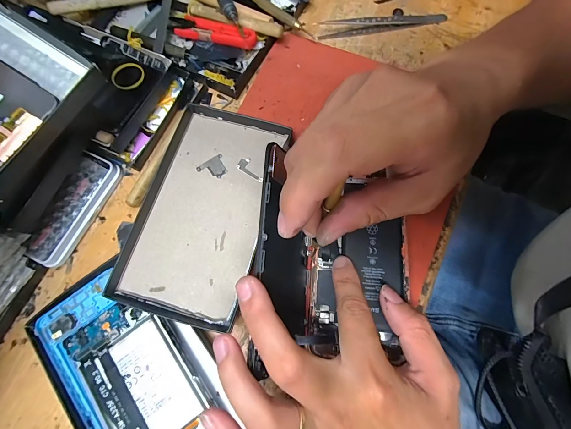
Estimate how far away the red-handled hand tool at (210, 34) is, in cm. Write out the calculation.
Edge pixels: (174, 28), (256, 44)
Physical size parallel to the image plane ≈ 8.0 cm
Size in the image = √((256 − 174)² + (44 − 28)²) = 84 px
Focal length ≈ 300 px
Distance = focal length × physical size ÷ size in the image = 300 × 8.0 ÷ 84 = 28.6 cm
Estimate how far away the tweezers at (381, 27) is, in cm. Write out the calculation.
Edge pixels: (322, 25), (443, 13)
Physical size parallel to the image plane ≈ 11.8 cm
Size in the image = √((443 − 322)² + (25 − 13)²) = 122 px
Distance = focal length × physical size ÷ size in the image = 300 × 11.8 ÷ 122 = 29.0 cm
